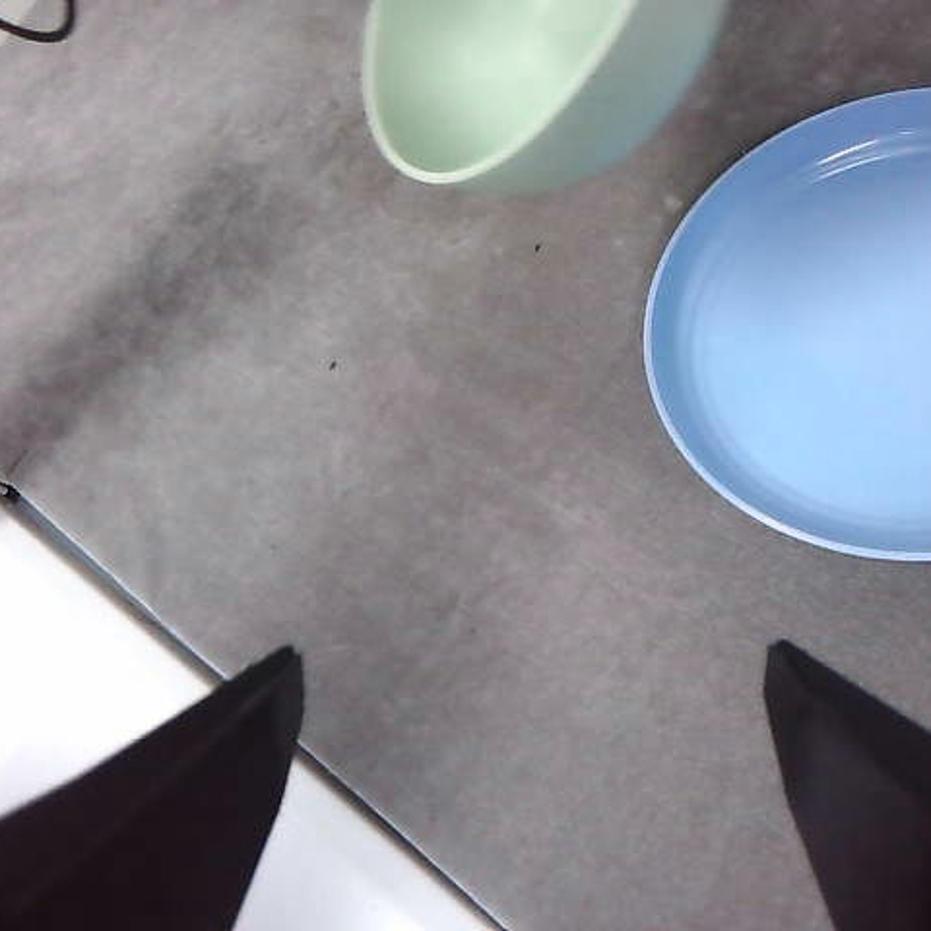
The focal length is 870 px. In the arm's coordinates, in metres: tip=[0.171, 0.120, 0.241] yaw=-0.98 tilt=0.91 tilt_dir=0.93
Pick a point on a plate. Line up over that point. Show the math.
Plate: at (906, 321)
Going straight down, the gripper lands at: (777, 814)
Offset right in the image ≈ 0.074 m
Offset up in the image ≈ 0.182 m
Image right, in the arm's axes = (cos(yaw), sin(yaw)) = (cos(-0.98), sin(-0.98)) = (0.557, -0.830)
Image up, in the arm's axes = (-sin(yaw), cos(yaw)) = (0.830, 0.557)
Move = offset right · image right + offset up · image up = 0.074 · (0.557, -0.830) + 0.182 · (0.830, 0.557) = (0.192, 0.040) m
Goal = tip + move = (0.171, 0.120) + (0.192, 0.040) = (0.363, 0.160) m
Length of the move = √(0.192² + 0.040²) = 0.196 m
Lined up before moving (within 0.02 m)? 0.196 ≥ 0.02, so no
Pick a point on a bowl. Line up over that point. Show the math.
Bowl: at (520, 76)
Going straight down, the gripper lands at: (777, 814)
Offset right in the image ≈ -0.058 m
Offset up in the image ≈ 0.282 m
Image right, in the arm's axes = (cos(yaw), sin(yaw)) = (cos(-0.98), sin(-0.98)) = (0.557, -0.830)
Image up, in the arm's axes = (-sin(yaw), cos(yaw)) = (0.830, 0.557)
Move = offset right · image right + offset up · image up = -0.058 · (0.557, -0.830) + 0.282 · (0.830, 0.557) = (0.202, 0.205) m
Goal = tip + move = (0.171, 0.120) + (0.202, 0.205) = (0.373, 0.325) m
Length of the move = √(0.202² + 0.205²) = 0.288 m
Lined up before moving (within 0.02 m)? 0.288 ≥ 0.02, so no
